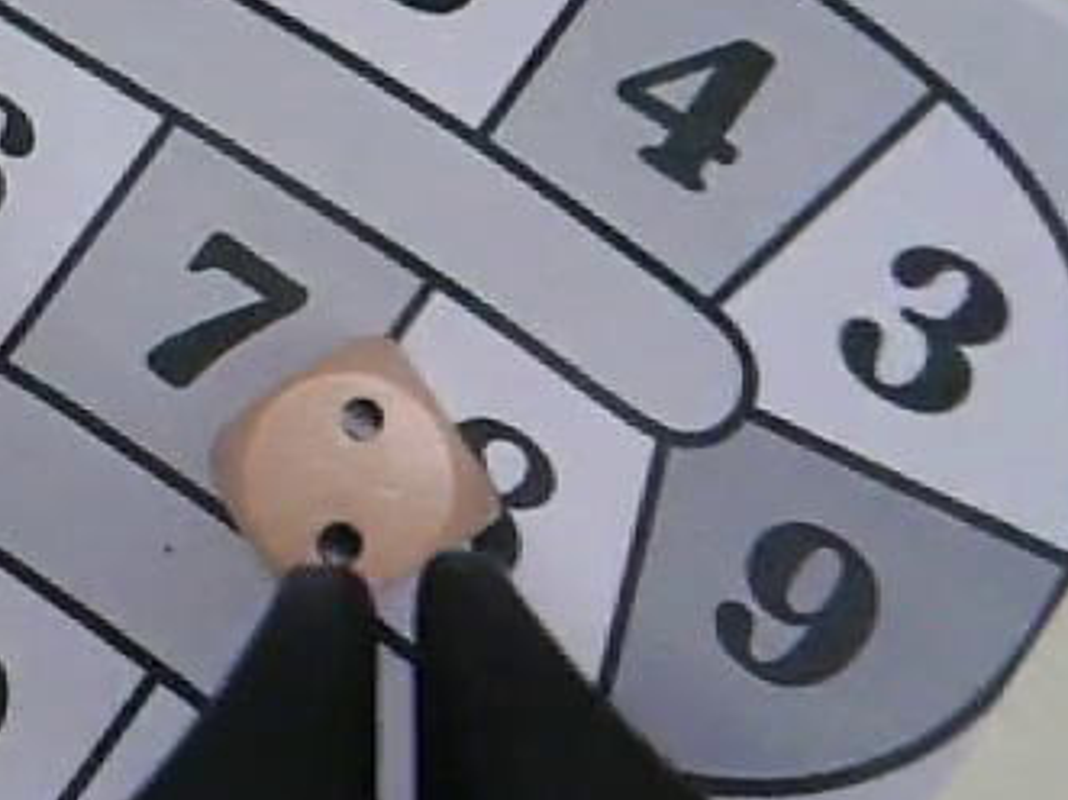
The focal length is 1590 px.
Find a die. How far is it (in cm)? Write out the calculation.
Pixel: (350, 469)
Opposite edges: (253, 544), (446, 415)
Size in the image = √((446 - 253)² + (544 - 415)²) = 232 px
Actual size ≈ 2.9 cm
Depth = focal length · actual size / size in the image = 1590 · 2.9 / 232 = 19.9 cm
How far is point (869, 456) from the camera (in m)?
0.22
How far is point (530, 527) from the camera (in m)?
0.22
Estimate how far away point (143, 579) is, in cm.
22.8
